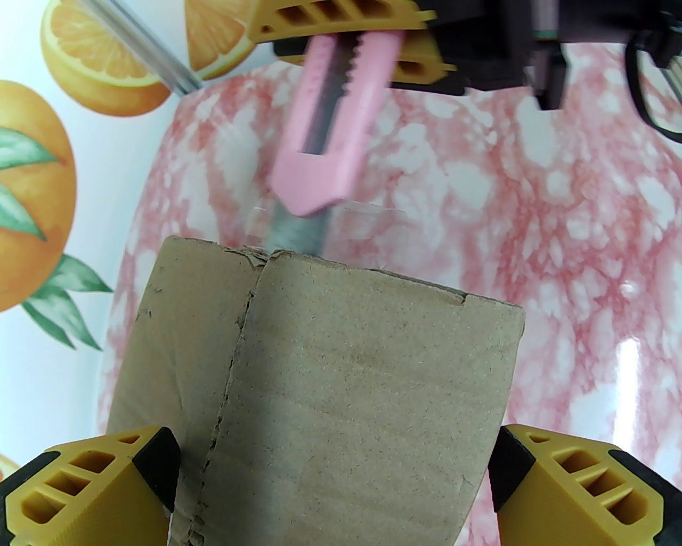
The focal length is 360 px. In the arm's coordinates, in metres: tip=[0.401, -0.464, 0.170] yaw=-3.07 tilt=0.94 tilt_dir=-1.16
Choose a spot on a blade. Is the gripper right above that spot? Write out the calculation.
Blade: pixel (299, 234)
Spot straight below the gripper: (312, 440)
Error right in the picture ≈ 0.005 m, ignoring height (the point only appears left of the landing spot because of the viewpoint)
Error up in the picture ≈ 0.054 m
Picture right, in the arm's axes = (cos(yaw), sin(yaw)) = (cos(-3.07), sin(-3.07)) = (-0.997, -0.072)
Picture up, in the arm's axes = (-sin(yaw), cos(yaw)) = (0.072, -0.997)
Move = error right · picture right + error up · picture up = 0.005 · (-0.997, -0.072) + 0.054 · (0.072, -0.997) = (-0.001, -0.054) m
Target = tip + move = (0.401, -0.464) + (-0.001, -0.054) = (0.400, -0.518) m
Length of the move = √((-0.001)² + (-0.054)²) = 0.054 m
Lined up (within 0.02 m)? 0.054 ≥ 0.02, so no
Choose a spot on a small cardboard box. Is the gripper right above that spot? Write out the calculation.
Small cardboard box: pixel (347, 373)
Spot straight below the gripper: (312, 440)
Error right in the picture ≈ 0.015 m
Error up in the picture ≈ 0.017 m
Picture right, in the arm's axes = (cos(yaw), sin(yaw)) = (cos(-3.07), sin(-3.07)) = (-0.997, -0.072)
Picture up, in the arm's axes = (-sin(yaw), cos(yaw)) = (0.072, -0.997)
Move = error right · picture right + error up · picture up = 0.015 · (-0.997, -0.072) + 0.017 · (0.072, -0.997) = (-0.014, -0.018) m
Target = tip + move = (0.401, -0.464) + (-0.014, -0.018) = (0.387, -0.482) m
Length of the move = √((-0.014)² + (-0.018)²) = 0.023 m
Lined up (within 0.02 m)? 0.023 ≥ 0.02, so no
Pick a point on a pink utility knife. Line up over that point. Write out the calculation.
Pink utility knife: pixel (330, 160)
Spot straight below the gripper: (312, 440)
Error right in the picture ≈ 0.018 m
Error up in the picture ≈ 0.068 m
Picture right, in the arm's axes = (cos(yaw), sin(yaw)) = (cos(-3.07), sin(-3.07)) = (-0.997, -0.072)
Picture up, in the arm's axes = (-sin(yaw), cos(yaw)) = (0.072, -0.997)
Move = error right · picture right + error up · picture up = 0.018 · (-0.997, -0.072) + 0.068 · (0.072, -0.997) = (-0.013, -0.069) m
Target = tip + move = (0.401, -0.464) + (-0.013, -0.069) = (0.388, -0.533) m
Length of the move = √((-0.013)² + (-0.069)²) = 0.070 m
Lined up already (within 0.02 m)? 0.070 ≥ 0.02, so no
